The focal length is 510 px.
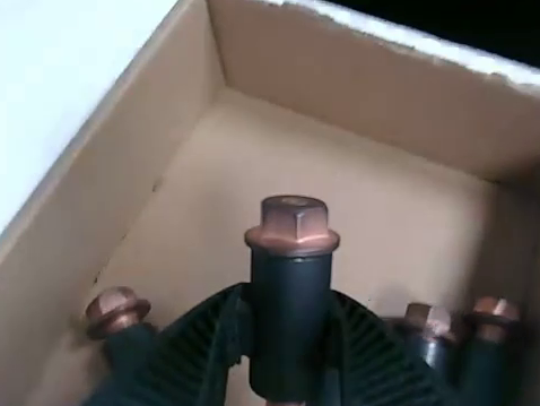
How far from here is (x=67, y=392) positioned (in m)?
0.171

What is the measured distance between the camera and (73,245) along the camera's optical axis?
0.174 m

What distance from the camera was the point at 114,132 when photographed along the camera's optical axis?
0.578ft

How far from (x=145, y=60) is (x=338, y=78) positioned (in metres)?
0.072

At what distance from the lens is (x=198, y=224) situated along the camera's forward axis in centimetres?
20.2

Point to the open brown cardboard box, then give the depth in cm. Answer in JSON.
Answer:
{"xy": [386, 105], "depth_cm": 20.1}

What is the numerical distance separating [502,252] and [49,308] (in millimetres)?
163

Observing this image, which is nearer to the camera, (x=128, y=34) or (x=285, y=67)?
(x=285, y=67)

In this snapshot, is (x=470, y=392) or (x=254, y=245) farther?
(x=470, y=392)

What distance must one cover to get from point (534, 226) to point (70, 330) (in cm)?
17.8

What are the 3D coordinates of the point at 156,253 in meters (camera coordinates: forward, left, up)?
(0.196, 0.043, -0.019)

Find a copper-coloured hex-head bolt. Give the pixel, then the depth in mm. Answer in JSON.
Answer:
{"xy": [293, 227], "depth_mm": 119}

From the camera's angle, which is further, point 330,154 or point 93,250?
point 330,154

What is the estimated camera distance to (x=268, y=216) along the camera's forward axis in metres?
0.123

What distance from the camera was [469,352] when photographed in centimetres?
16.0

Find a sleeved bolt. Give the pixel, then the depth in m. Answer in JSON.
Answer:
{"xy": [290, 297], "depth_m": 0.120}

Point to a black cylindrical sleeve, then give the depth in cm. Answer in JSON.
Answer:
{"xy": [287, 319], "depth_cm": 12.1}

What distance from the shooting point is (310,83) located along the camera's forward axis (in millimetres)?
209

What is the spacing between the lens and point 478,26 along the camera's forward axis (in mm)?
874

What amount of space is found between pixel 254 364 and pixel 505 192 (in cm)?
13.4

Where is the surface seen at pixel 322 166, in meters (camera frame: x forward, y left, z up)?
(0.213, -0.022, 0.015)
